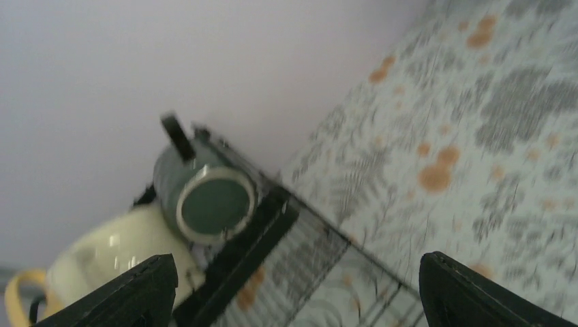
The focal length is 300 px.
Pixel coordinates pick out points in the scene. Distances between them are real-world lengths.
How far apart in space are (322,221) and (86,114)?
0.381 metres

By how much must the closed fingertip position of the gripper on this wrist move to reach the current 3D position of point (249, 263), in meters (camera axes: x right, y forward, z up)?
(-0.034, 0.135, -0.045)

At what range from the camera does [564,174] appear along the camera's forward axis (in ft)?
1.154

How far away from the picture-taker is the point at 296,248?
502 millimetres

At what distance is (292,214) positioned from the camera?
23.7 centimetres

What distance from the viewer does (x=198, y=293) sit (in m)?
0.242

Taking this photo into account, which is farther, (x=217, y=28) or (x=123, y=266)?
(x=217, y=28)

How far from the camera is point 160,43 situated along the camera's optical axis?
0.396 metres

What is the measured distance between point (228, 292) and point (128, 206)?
13.12 inches

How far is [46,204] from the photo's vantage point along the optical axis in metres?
0.412

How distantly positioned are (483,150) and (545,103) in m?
0.102

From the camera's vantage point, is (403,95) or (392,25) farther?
(392,25)

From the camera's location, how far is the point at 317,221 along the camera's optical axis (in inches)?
19.94

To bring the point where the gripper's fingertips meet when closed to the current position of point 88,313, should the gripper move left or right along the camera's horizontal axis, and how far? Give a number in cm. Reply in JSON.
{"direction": "left", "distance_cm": 4.2}

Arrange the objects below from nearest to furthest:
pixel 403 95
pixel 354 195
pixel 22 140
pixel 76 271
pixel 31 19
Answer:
pixel 76 271 → pixel 31 19 → pixel 22 140 → pixel 354 195 → pixel 403 95

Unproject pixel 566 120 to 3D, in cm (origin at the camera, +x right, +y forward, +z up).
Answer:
(35.9, 37.9, 5.5)

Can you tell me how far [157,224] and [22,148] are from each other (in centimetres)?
26.1

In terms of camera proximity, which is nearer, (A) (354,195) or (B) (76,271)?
(B) (76,271)

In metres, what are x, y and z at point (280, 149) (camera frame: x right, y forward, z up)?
(-0.020, 0.599, 0.026)

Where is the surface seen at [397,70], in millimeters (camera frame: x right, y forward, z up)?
(214, 584, 183)

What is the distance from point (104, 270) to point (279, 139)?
41.0cm

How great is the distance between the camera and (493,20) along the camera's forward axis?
519 mm

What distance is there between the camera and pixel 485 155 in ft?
1.350

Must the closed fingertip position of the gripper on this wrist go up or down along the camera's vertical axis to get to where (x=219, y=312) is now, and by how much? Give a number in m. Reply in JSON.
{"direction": "down", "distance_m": 0.083}

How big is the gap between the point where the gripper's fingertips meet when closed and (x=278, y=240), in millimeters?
141

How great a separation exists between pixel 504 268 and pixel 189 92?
1.560 ft

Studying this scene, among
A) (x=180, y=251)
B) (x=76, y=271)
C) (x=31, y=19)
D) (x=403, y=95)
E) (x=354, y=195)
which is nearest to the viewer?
(x=76, y=271)
